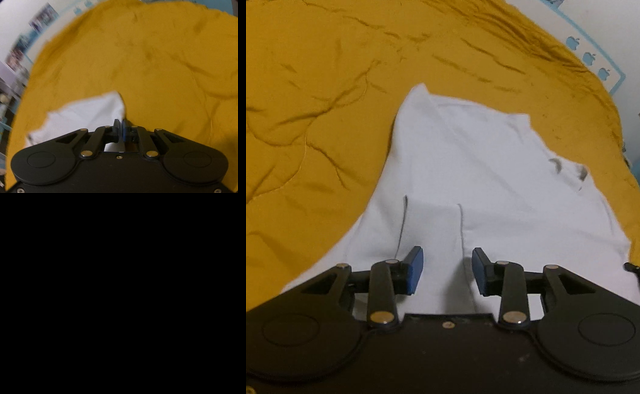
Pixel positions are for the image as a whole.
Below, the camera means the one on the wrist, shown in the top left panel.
Query: Please tell me whether the surface at (40, 43) or the rumpled yellow bedspread seen at (148, 59) is farther from the camera.
Result: surface at (40, 43)
Query: Along the viewing direction, how far away is the surface at (180, 10)? Answer in m.
Result: 0.279
Query: Roughly how far is the surface at (40, 43) from the rumpled yellow bedspread seen at (148, 59) in the actual scene? Answer in m.
Result: 1.604
Query: Tell me the distance between the camera and the surface at (52, 37). Answer in m.
Result: 1.122
